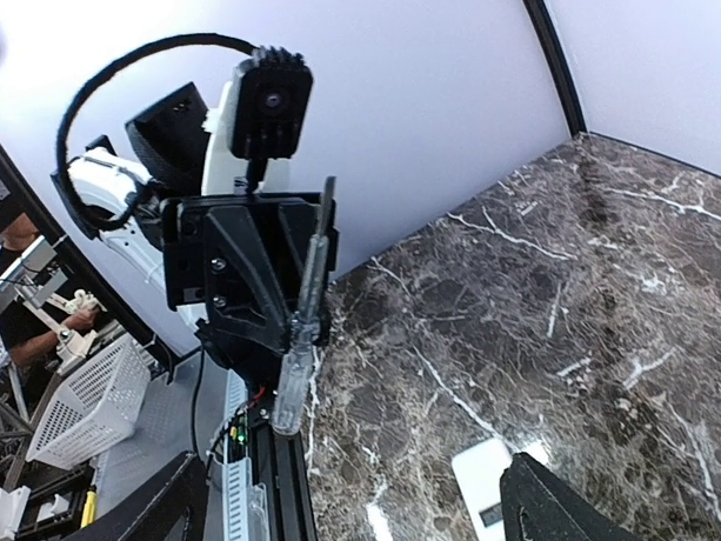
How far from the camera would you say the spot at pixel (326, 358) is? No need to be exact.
Close to 58 centimetres.
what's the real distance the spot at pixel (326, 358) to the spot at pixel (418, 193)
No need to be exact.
Estimated: 36 centimetres.
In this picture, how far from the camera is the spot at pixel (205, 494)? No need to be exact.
Around 9 centimetres.
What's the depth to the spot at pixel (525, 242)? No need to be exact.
Depth: 56 centimetres.
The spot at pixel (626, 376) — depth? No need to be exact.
It's roughly 33 centimetres from the lens.
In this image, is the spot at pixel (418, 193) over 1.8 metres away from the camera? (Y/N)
N
